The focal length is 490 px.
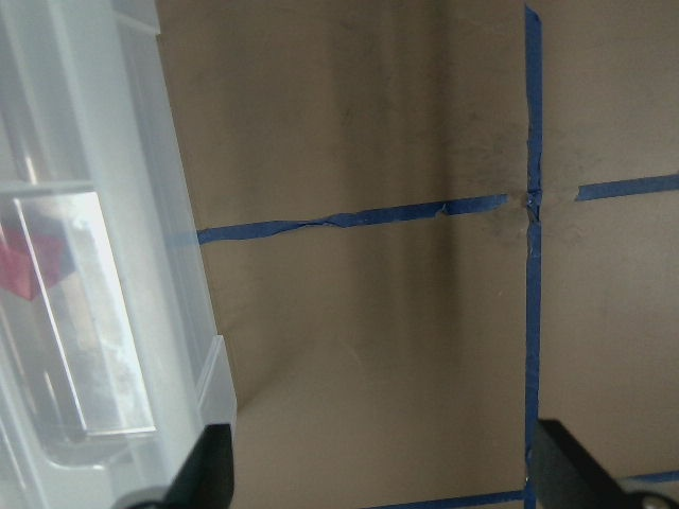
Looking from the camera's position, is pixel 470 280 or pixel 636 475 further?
pixel 636 475

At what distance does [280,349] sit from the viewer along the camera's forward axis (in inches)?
13.54

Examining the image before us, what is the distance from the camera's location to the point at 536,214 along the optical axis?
32.1 cm

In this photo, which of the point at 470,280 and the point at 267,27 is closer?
the point at 267,27

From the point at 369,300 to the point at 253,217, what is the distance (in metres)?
0.096

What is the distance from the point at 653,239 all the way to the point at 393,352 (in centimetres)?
19.1

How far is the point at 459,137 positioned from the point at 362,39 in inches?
3.26

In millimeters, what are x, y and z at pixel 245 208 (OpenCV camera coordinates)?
(-64, -27, 314)

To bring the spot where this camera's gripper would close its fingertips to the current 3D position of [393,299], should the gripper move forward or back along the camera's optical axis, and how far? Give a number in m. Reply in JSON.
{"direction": "forward", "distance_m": 0.176}

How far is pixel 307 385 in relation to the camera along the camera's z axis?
35.3 cm

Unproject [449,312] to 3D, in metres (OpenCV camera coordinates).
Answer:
(0.072, 0.042, 0.339)

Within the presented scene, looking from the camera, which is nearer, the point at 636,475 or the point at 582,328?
the point at 582,328

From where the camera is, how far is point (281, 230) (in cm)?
31.9

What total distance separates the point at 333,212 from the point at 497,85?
126 mm

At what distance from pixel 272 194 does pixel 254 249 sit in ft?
0.128

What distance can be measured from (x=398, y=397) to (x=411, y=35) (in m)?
0.244

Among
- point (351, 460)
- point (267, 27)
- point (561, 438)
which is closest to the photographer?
point (561, 438)

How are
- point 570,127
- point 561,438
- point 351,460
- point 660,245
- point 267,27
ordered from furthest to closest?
1. point 351,460
2. point 660,245
3. point 570,127
4. point 267,27
5. point 561,438

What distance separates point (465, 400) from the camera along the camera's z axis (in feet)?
1.183

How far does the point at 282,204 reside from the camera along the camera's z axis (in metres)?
0.314

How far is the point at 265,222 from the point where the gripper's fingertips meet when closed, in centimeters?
18.7

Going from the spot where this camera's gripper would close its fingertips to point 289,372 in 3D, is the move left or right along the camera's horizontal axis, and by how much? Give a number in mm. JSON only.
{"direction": "left", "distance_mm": 51}

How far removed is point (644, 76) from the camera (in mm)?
297

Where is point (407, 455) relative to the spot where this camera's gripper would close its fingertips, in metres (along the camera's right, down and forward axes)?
(0.036, 0.096, 0.214)

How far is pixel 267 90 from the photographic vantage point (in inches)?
11.55

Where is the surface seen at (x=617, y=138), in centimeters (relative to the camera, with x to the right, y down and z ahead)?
(17.1, -7.1, 30.7)

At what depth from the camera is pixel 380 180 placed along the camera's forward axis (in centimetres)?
31.1
